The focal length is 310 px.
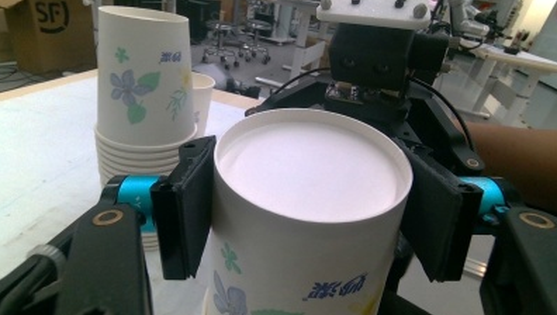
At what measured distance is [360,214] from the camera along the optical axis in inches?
2.71

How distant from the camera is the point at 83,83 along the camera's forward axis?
0.526 m

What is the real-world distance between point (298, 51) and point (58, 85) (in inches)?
90.51

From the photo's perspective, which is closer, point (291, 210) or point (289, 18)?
point (291, 210)

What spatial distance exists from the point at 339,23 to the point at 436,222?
0.383ft

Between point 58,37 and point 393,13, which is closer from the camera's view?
point 393,13

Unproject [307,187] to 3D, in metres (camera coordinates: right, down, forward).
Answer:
(0.007, 0.007, 0.075)

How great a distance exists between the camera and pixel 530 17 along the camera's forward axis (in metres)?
3.456

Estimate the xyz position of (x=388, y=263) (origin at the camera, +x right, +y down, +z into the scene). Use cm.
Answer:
(2.8, 2.7, 7.8)

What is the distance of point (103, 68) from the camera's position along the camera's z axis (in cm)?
18.6

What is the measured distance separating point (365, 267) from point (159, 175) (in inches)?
7.08

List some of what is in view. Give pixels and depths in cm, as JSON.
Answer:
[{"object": "paper cup", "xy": [307, 220], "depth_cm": 6.0}, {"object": "cardboard box", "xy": [42, 23], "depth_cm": 196.5}]

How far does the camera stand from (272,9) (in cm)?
401.6

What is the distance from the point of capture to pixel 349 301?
7.0 cm

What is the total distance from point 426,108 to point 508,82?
3708 mm

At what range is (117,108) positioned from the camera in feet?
0.624

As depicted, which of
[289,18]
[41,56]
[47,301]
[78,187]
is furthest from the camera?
[289,18]

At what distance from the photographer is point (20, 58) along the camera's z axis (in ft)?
6.915
